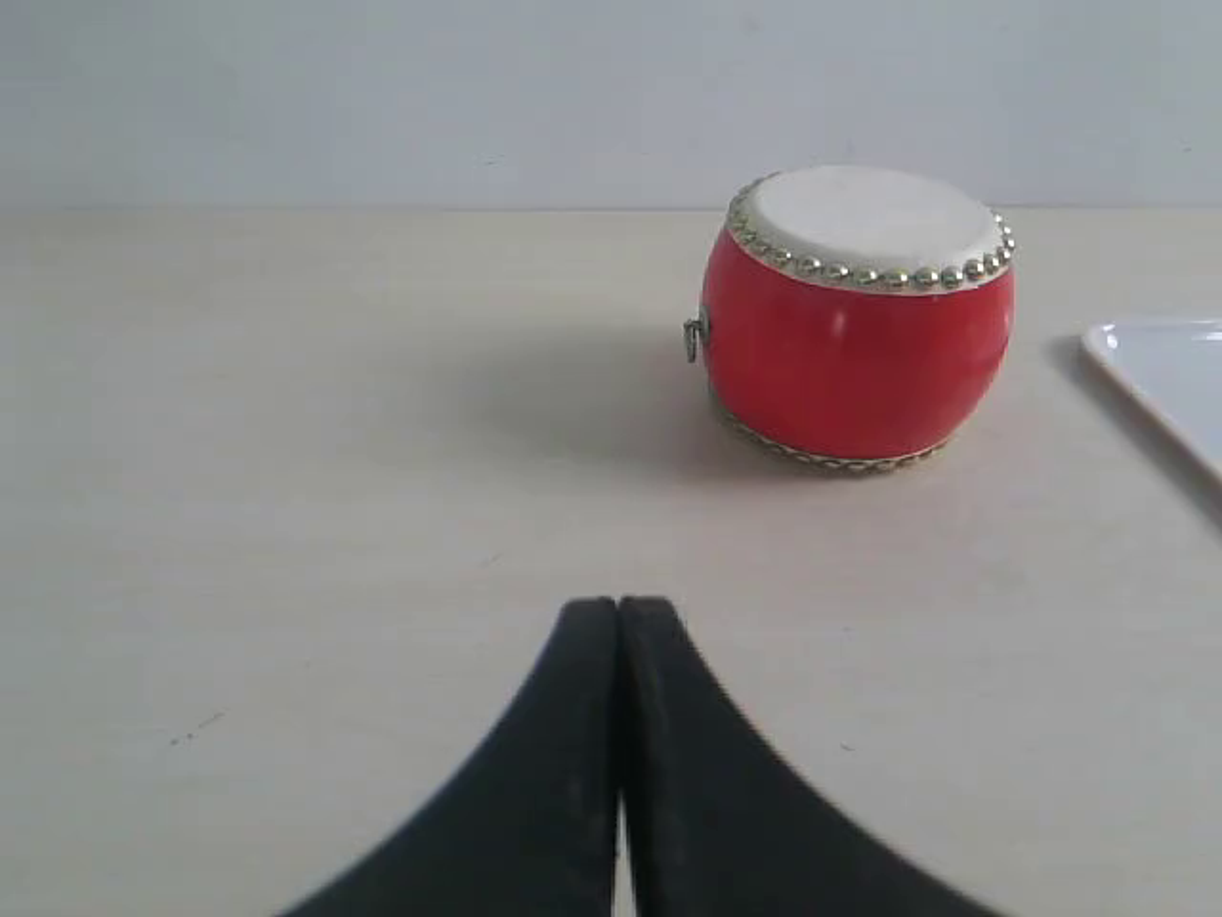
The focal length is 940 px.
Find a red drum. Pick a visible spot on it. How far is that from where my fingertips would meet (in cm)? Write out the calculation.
Where the fingertips would meet: pixel (620, 666), depth ≈ 12.0 cm
Red drum: pixel (856, 321), depth ≈ 37.6 cm
Forward = object depth − fingertip depth = 37.6 − 12.0 = 25.6 cm
Right of the fingertips ≈ 9.8 cm
Down from the fingertips ≈ -6.9 cm
Straight-line distance = √(forward² + right² + down²) = √(25.6² + 9.8² + (-6.9)²) = 28.3 cm
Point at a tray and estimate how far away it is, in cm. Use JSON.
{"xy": [1167, 379], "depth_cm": 49.8}
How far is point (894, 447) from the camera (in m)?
0.41
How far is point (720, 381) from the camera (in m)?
0.44
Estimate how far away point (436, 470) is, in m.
0.42
